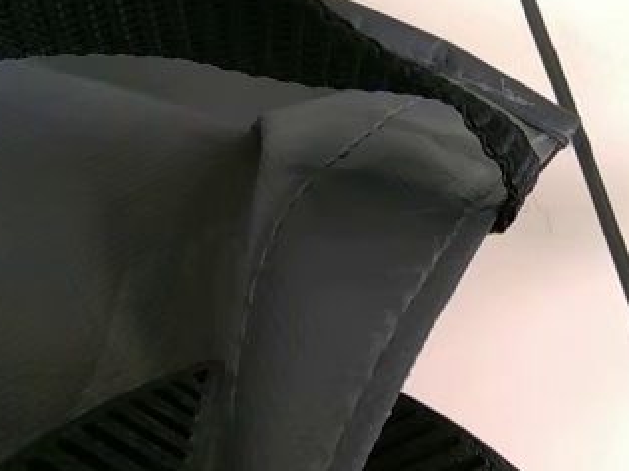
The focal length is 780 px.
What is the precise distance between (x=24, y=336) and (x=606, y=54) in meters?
0.488

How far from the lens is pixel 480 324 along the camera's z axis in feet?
1.466

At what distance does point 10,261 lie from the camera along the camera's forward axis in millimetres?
276

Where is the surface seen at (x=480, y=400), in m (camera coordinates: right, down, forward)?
(0.093, 0.093, 0.429)

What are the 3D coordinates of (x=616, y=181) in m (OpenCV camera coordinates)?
(0.215, -0.038, 0.557)

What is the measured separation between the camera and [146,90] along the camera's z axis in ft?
1.087

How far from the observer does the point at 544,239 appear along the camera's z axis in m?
0.498

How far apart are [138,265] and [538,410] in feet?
0.877

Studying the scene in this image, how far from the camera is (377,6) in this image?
1.589 ft

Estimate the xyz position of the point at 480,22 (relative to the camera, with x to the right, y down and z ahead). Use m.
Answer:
(0.110, -0.140, 0.531)

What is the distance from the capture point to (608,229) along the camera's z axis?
53.6 centimetres

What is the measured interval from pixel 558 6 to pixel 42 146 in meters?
0.424

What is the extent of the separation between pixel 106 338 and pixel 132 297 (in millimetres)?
19

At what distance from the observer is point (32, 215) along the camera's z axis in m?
0.285

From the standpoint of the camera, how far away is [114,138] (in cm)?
30.4

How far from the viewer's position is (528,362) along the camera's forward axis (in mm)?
457
